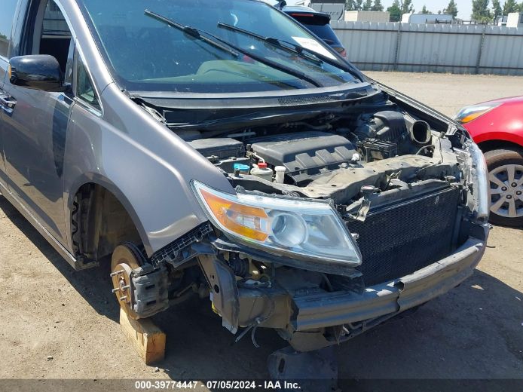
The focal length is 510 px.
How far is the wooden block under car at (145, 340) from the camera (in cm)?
274.2
